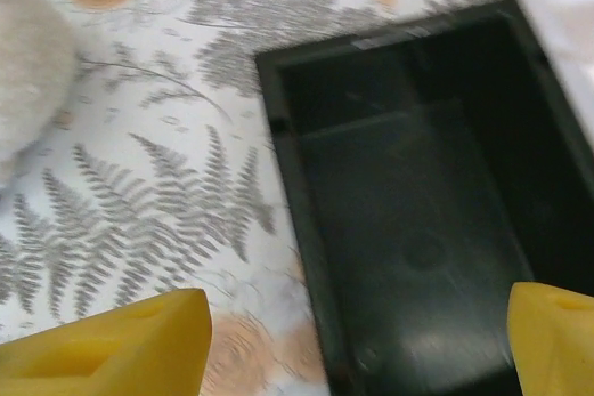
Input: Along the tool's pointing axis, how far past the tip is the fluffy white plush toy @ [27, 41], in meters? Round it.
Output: 0.12 m
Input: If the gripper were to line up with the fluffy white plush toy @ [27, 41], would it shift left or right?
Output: Left
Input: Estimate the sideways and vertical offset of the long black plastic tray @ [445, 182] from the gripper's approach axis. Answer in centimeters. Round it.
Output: Right 5 cm / down 5 cm
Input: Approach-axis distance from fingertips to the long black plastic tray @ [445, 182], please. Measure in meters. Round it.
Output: 0.14 m
